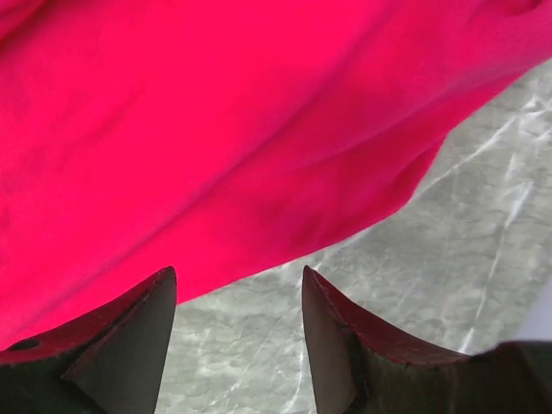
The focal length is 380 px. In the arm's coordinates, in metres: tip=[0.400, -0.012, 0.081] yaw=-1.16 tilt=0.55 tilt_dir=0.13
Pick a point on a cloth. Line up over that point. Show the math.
Cloth: at (122, 140)
Going straight down, the gripper lands at: (222, 223)
Gap right in the picture ≈ -0.047 m
Gap up in the picture ≈ 0.047 m
Picture right, in the arm's axes = (cos(yaw), sin(yaw)) = (cos(-1.16), sin(-1.16)) = (0.399, -0.917)
Picture up, in the arm's axes = (-sin(yaw), cos(yaw)) = (0.917, 0.399)
Move = gap right × picture right + gap up × picture up = -0.047 × (0.399, -0.917) + 0.047 × (0.917, 0.399) = (0.024, 0.062) m
Goal = tip + move = (0.400, -0.012) + (0.024, 0.062) = (0.424, 0.050) m
Length of the move = √(0.024² + 0.062²) = 0.066 m
Lined up before the move (within 0.02 m)? 0.066 ≥ 0.02, so no
